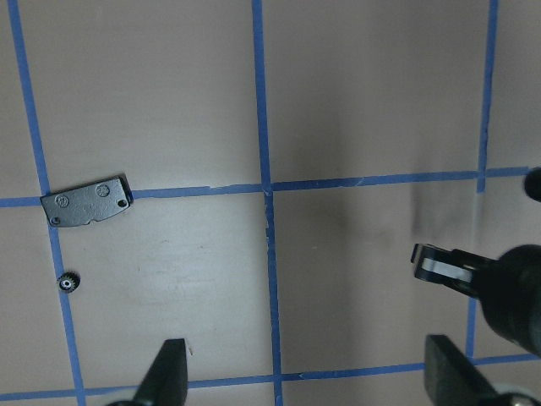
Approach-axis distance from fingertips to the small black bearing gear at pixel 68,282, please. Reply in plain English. Along where the gripper points, the separation between its tips and the small black bearing gear at pixel 68,282 is 0.274 m.
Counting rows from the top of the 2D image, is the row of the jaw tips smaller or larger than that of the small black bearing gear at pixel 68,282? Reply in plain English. The row number is larger for the jaw tips.
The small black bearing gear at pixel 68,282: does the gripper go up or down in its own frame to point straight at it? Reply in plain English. In the gripper's own frame, the vertical direction toward the small black bearing gear at pixel 68,282 is down.
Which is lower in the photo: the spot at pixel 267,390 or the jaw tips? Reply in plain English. The spot at pixel 267,390 is lower in the photo.
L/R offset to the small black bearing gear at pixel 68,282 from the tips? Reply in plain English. For the fingers to line up with the small black bearing gear at pixel 68,282, the hand should shift 0.245 m to the left.
